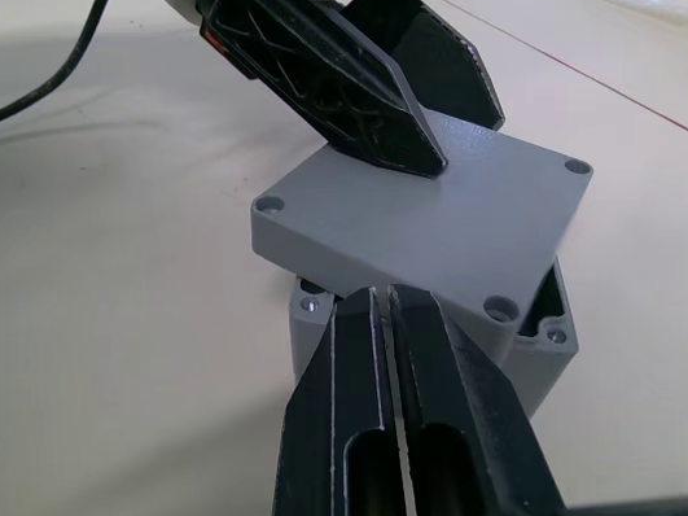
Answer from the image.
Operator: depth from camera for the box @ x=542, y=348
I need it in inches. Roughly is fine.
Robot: That's 4 in.
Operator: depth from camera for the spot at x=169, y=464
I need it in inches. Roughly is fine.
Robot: That's 5 in.
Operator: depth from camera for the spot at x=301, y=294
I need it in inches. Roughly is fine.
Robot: That's 5 in.
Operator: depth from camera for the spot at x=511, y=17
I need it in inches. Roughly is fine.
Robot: That's 16 in.
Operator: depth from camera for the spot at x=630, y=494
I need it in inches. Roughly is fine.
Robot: That's 5 in.
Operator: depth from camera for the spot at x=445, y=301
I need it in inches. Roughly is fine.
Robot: That's 4 in.
